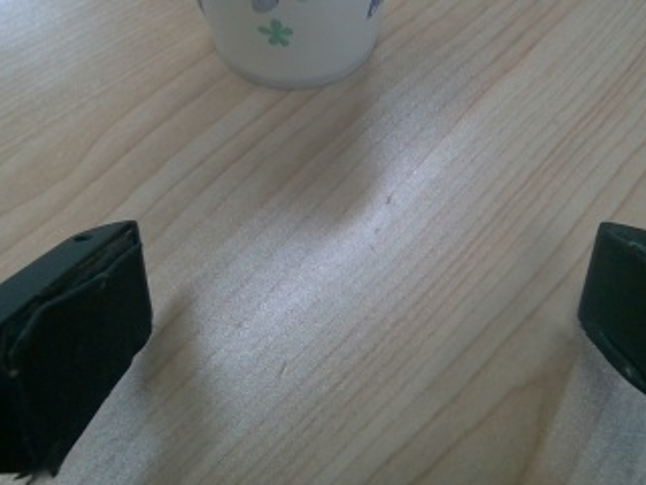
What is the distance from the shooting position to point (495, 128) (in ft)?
0.406

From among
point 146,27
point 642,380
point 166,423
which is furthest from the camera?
point 146,27

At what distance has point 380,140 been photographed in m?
0.123

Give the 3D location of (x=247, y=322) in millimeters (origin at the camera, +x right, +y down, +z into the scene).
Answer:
(-17, 18, 102)

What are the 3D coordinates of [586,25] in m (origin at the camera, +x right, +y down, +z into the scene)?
(0.087, -0.072, 0.141)

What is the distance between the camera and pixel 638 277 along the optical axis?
72 millimetres

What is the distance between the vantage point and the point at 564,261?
10.6 centimetres

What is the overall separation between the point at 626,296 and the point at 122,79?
14.2cm

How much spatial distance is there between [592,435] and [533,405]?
0.013m

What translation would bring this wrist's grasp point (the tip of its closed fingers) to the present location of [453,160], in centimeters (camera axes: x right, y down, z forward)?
(2.2, -2.4, 0.8)

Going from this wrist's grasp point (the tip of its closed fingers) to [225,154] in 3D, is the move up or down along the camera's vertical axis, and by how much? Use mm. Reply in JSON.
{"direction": "up", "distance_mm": 26}

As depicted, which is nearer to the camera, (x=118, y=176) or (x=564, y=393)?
(x=564, y=393)

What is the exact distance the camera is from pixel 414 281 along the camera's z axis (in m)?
0.105

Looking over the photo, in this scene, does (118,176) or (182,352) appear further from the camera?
(118,176)

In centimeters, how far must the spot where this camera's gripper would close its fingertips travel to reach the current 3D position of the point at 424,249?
1.2

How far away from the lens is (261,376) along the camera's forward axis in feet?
0.315

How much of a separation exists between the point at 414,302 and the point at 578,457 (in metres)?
0.046

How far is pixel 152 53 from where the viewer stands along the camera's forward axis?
5.50 inches

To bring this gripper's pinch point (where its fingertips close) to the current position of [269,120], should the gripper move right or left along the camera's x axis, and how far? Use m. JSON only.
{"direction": "left", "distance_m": 0.029}

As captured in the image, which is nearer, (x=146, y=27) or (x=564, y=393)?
(x=564, y=393)

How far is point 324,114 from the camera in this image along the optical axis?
0.127 m

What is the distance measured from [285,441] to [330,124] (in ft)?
0.273

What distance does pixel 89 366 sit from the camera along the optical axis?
69 millimetres

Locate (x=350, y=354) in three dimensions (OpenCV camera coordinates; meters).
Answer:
(0.006, 0.025, 0.098)

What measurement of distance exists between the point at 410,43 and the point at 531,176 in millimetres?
59

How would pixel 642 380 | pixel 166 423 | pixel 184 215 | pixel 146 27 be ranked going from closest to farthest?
pixel 642 380, pixel 166 423, pixel 184 215, pixel 146 27

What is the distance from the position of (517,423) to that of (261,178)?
8.4 cm
